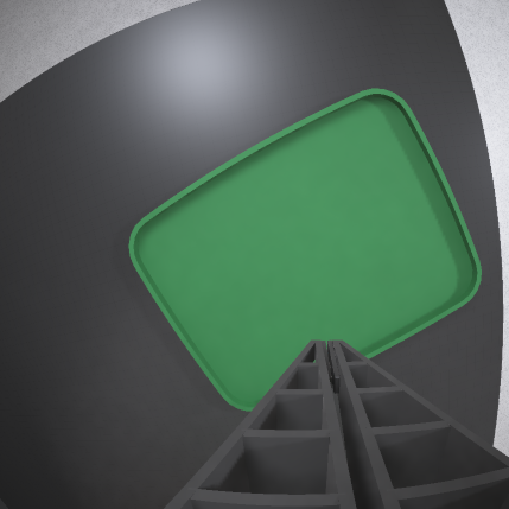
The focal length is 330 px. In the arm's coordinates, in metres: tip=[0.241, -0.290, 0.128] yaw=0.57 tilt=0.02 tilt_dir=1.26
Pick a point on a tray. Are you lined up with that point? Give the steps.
Tray: pixel (310, 246)
Going straight down, the gripper lands at: (306, 257)
Error right in the picture ≈ 0.003 m
Error up in the picture ≈ 0.010 m
Picture right, in the arm's axes = (cos(yaw), sin(yaw)) = (cos(0.57), sin(0.57)) = (0.842, 0.540)
Picture up, in the arm's axes = (-sin(yaw), cos(yaw)) = (-0.540, 0.842)
Move = error right × picture right + error up × picture up = 0.003 × (0.842, 0.540) + 0.010 × (-0.540, 0.842) = (-0.003, 0.010) m
New position = tip + move = (0.241, -0.290) + (-0.003, 0.010) = (0.238, -0.280) m
Distance to move = √((-0.003)² + 0.010²) = 0.010 m
Lined up (within 0.02 m)? 0.010 < 0.02, so yes
